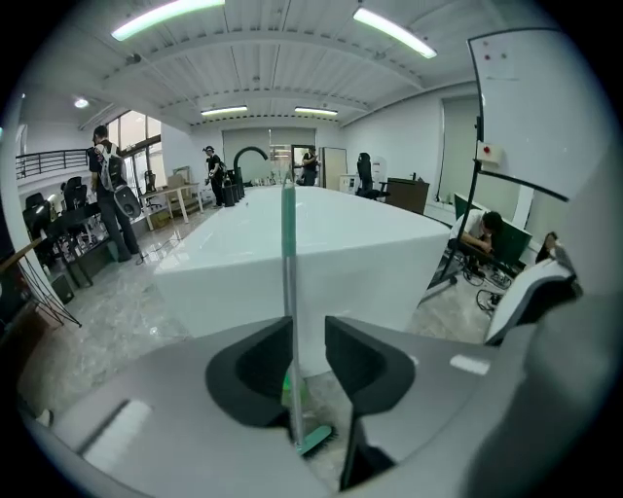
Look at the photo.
Query: Say which is more distant from the camera: pixel (427, 130) or the handle at (287, 254). Answer in JSON.
Result: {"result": "pixel (427, 130)"}
Query: Which lies at a shorter distance from the camera: pixel (358, 271) or pixel (383, 315)? Answer in JSON.
Result: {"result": "pixel (358, 271)"}
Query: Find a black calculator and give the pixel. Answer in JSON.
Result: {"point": null}
